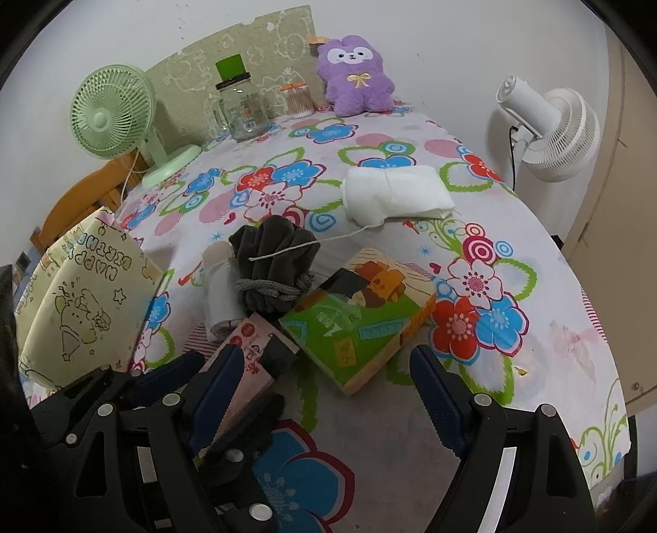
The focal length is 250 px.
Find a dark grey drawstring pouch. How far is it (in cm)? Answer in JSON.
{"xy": [270, 262], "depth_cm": 14.4}
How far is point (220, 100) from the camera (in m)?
0.371
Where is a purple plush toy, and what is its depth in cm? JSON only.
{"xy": [357, 78], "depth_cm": 35.8}
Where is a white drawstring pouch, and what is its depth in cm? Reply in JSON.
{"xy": [393, 192], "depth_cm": 17.9}
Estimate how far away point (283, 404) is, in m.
0.125
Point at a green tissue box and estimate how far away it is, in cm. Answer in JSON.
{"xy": [361, 315], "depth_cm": 12.2}
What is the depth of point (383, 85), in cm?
36.9
